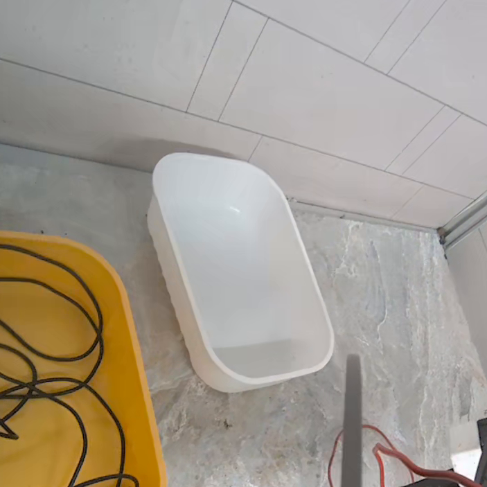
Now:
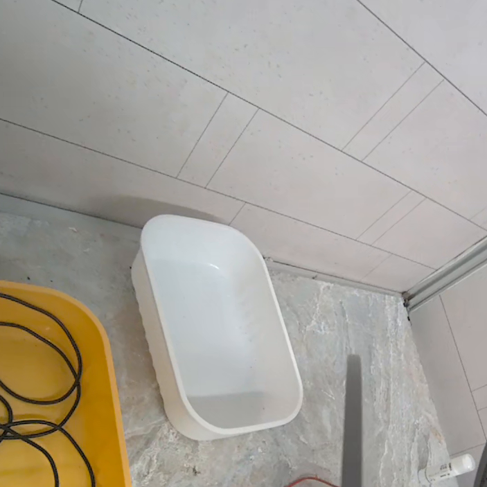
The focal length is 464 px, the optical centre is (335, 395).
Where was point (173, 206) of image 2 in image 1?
[185, 144]
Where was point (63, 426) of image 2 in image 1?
[88, 383]
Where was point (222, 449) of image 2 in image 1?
[253, 402]
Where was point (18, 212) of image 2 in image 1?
[25, 162]
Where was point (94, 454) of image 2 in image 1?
[121, 410]
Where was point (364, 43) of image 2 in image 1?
out of view
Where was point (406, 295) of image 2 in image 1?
[442, 231]
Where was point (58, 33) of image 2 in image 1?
out of view
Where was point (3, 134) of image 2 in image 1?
out of view
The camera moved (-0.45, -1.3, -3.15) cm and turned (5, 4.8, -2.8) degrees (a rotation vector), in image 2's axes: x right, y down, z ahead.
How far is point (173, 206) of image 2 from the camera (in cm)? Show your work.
Same point in image 1: (185, 144)
Lens distortion: small, but non-square pixels can throw off triangulation
Estimated depth ≈ 58.1 cm
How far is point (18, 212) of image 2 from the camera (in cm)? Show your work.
Same point in image 1: (25, 162)
Lens distortion: small, but non-square pixels can throw off triangulation
Estimated depth ≈ 47.7 cm
